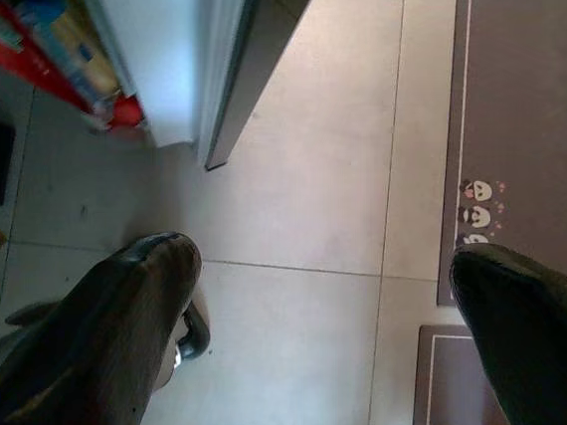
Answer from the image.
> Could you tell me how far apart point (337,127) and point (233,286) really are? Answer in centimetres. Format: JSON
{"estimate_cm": 34.3}
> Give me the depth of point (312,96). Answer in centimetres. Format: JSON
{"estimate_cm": 73.6}
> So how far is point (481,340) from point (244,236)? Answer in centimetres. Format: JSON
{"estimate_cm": 61.9}
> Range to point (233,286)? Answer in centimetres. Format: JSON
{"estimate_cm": 69.1}
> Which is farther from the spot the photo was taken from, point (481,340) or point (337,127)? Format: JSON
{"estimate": "point (337,127)"}
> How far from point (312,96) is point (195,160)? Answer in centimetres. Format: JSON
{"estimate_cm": 24.5}
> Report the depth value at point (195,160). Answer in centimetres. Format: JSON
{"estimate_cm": 67.7}
